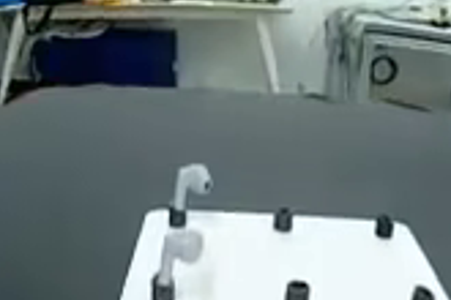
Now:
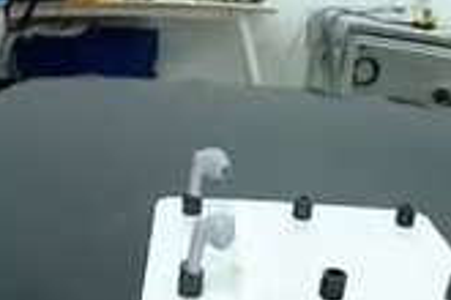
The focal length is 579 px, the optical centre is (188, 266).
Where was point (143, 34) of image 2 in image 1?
[161, 35]
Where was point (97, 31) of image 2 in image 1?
[115, 32]
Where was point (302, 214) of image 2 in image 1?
[282, 225]
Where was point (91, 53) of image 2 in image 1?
[110, 54]
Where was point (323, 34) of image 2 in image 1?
[340, 33]
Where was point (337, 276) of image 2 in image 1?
[301, 288]
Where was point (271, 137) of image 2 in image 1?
[264, 149]
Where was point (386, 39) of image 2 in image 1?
[402, 38]
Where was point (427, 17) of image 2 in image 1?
[444, 16]
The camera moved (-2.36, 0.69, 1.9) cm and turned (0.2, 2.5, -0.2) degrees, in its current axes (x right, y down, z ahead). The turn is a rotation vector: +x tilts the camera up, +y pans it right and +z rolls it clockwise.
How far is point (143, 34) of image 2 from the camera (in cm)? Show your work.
Same point in image 1: (161, 35)
Lens distortion: too large to triangulate
Depth by eye ≈ 265.0 cm
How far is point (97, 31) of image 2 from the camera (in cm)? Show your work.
Same point in image 1: (115, 32)
Lens distortion: too large to triangulate
Depth by eye ≈ 262.3 cm
